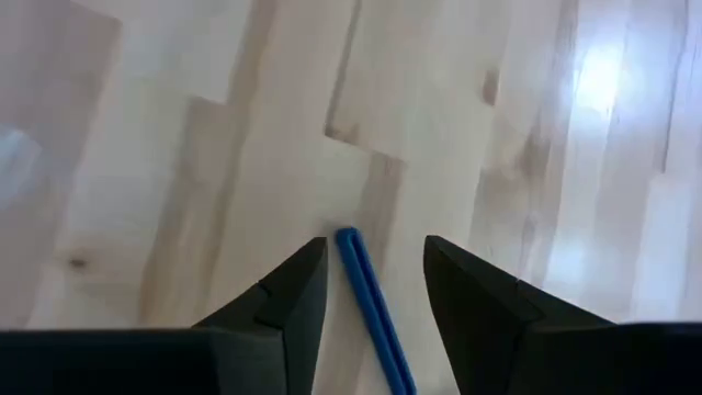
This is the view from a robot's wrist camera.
If the gripper moves 2 centimeters in the direction it points, is it still short of the blue stick at (372,302), or not? Answer yes or no.
yes

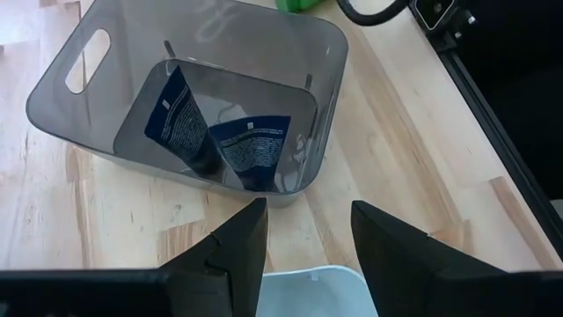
If the gripper moves 24 centimeters in the direction it points, is it still short of the grey tray at (220,105), or not? Answer yes or no.
no

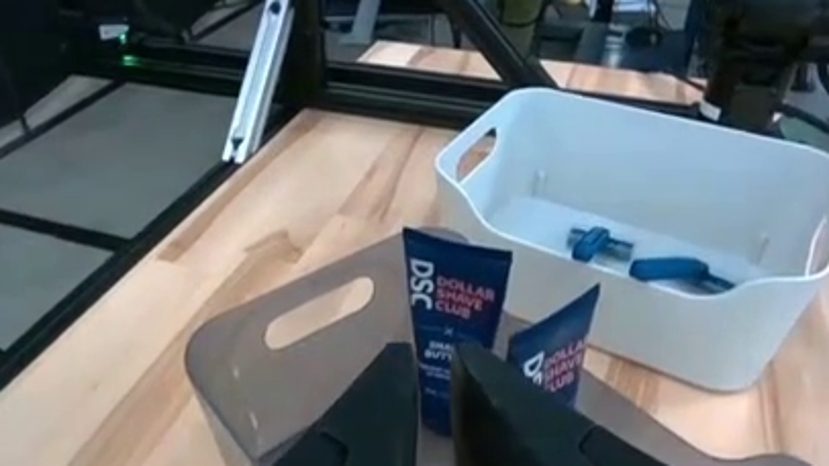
If the gripper moves 10 centimeters in the direction it points, is it still short of the dark blue stick at (452,317), or not? Answer yes or no.
yes

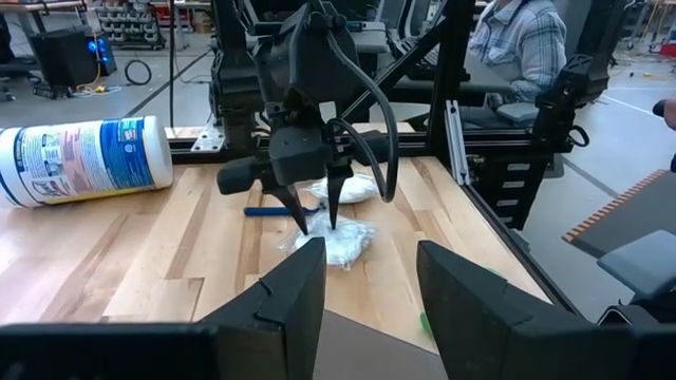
If the gripper moves 80 centimeters in the direction it points, is it still short of the slim blue stick at (269,211), or not? Answer yes or no.
no

